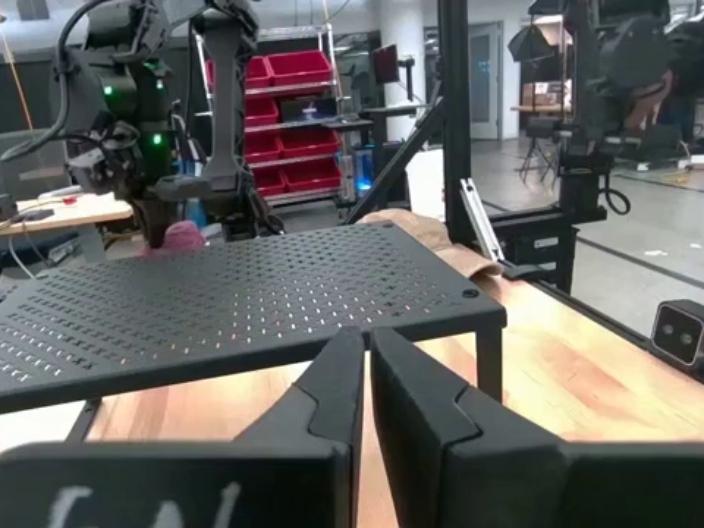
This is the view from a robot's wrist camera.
Between pixel (321, 269) and pixel (266, 65), the one that comes first in depth is pixel (321, 269).
distance from pixel (355, 24) to pixel (244, 222) is roughly 433.2cm
The z-distance from the camera to pixel (536, 357) is 46.2cm.
Ranking pixel (244, 222) and pixel (355, 24) by depth, the farther comes out as pixel (355, 24).
Between pixel (314, 113) and pixel (53, 389), the one lying at greater depth is pixel (314, 113).
The actual distance between pixel (314, 113) and pixel (53, 389) is close to 451.3cm.
